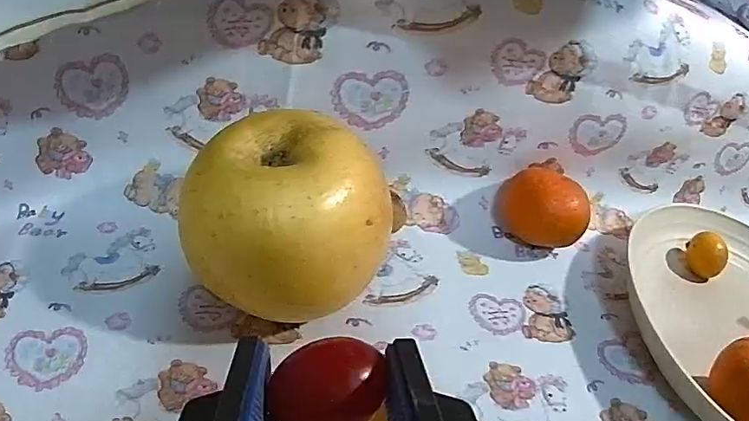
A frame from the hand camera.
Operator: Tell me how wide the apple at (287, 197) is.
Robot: 7.9 cm
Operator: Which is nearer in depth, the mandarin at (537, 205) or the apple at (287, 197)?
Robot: the apple
